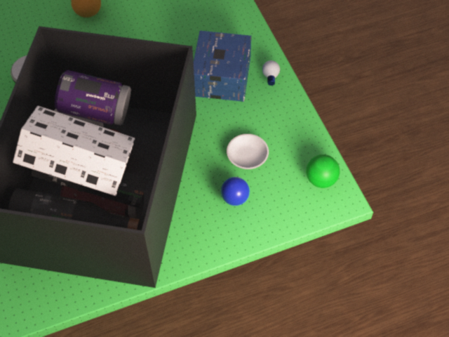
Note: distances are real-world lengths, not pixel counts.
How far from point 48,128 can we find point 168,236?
0.330m

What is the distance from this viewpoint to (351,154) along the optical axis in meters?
2.433

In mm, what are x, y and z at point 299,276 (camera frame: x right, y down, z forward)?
(226, 324, 2202)

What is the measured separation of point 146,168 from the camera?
4.905 ft

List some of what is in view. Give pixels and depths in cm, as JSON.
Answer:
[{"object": "box", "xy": [222, 65], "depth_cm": 154.1}, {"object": "bulb", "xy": [271, 71], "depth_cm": 159.1}]

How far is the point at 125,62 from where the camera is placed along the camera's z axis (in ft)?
4.757

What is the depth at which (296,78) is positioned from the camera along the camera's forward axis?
63.78 inches

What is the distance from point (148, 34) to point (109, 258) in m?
0.620

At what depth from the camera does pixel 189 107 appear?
4.757 ft

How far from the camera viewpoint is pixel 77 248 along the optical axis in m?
1.269

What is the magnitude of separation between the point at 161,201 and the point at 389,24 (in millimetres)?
1721

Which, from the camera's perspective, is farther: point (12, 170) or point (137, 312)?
point (137, 312)

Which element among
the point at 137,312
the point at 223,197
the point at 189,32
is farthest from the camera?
the point at 137,312

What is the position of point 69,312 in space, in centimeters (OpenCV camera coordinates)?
(-28.2, 26.1, 133.6)

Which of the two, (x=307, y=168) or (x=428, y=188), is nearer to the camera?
(x=307, y=168)

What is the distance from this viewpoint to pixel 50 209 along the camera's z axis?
131.0cm

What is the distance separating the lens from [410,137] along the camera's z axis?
2.466 metres

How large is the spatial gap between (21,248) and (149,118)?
0.407 meters
